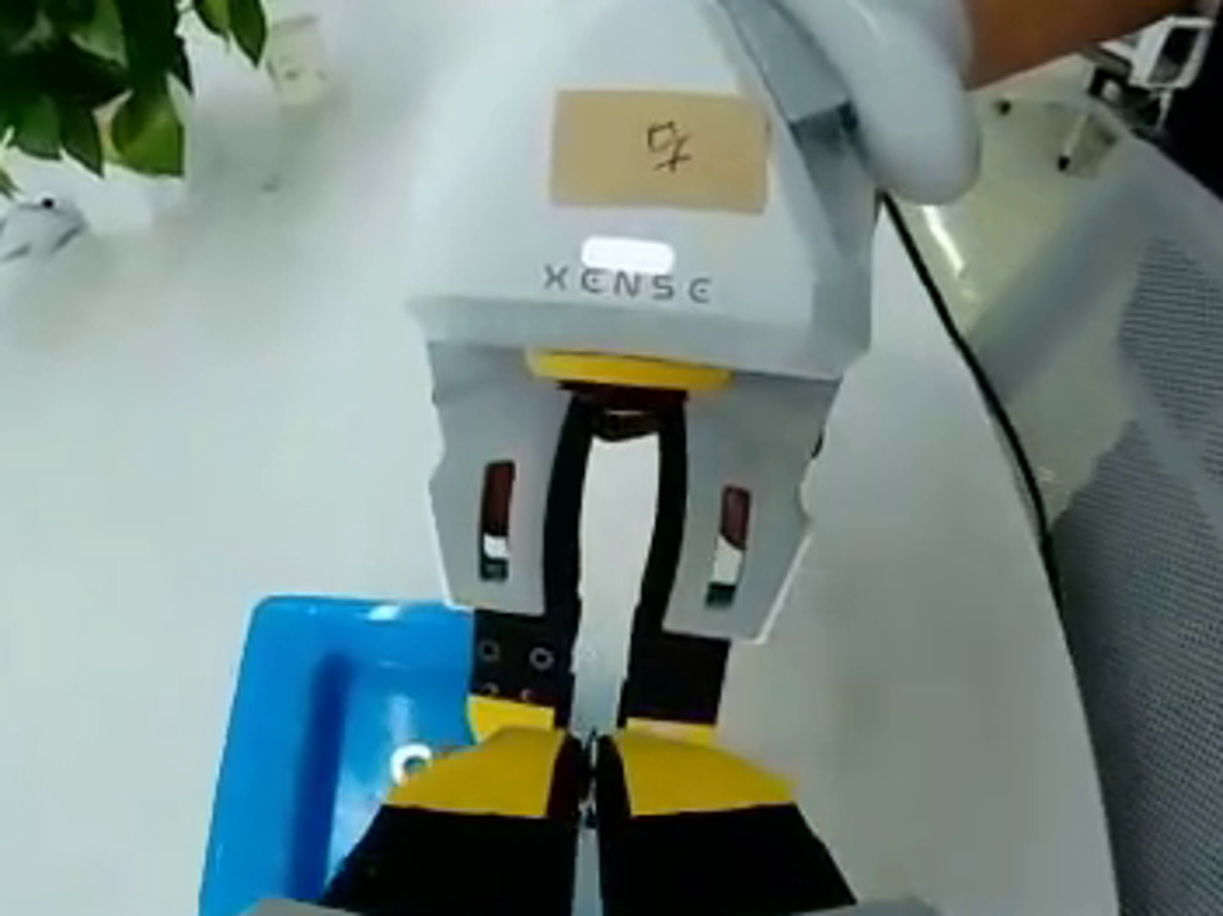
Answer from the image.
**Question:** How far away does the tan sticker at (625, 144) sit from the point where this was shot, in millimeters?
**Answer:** 84 millimeters from the camera.

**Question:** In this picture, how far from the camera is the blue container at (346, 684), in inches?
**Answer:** Close to 11.3 inches.

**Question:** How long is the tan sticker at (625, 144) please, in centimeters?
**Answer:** Maybe 2.5 centimeters.

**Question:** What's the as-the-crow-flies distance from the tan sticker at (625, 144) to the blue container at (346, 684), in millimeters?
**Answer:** Close to 275 millimeters.

